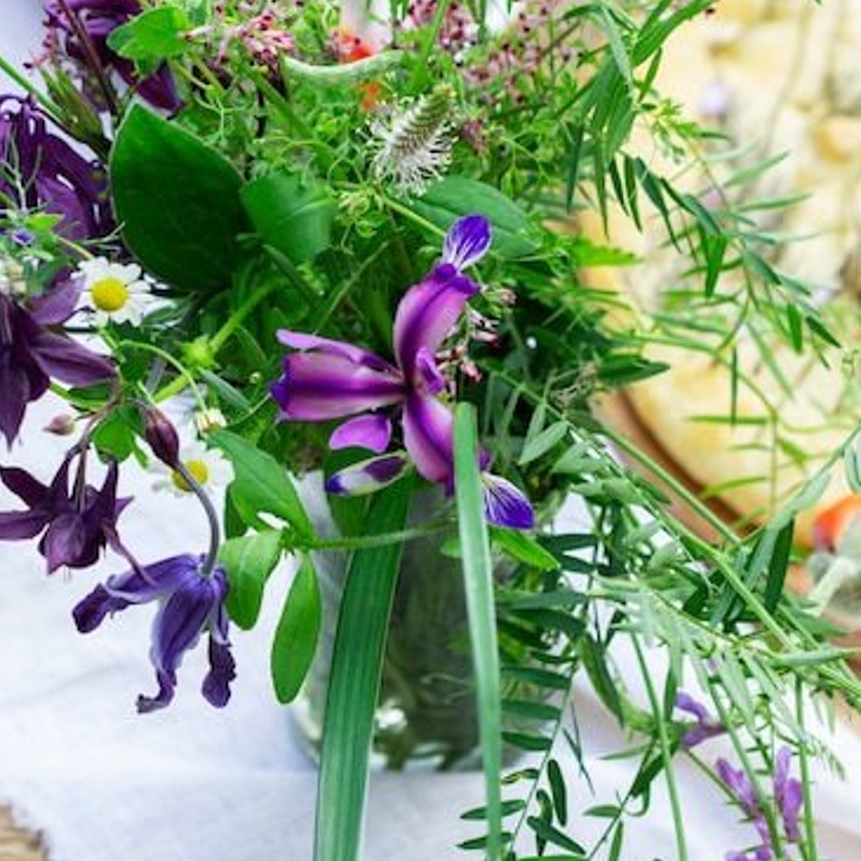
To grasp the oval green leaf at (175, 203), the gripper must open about thirty-four millimetres.
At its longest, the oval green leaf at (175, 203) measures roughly fifty-five millimetres.
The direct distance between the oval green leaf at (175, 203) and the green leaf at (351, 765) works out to one hundred sixty-two millimetres.
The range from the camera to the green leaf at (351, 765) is nine hundred twenty-eight millimetres.
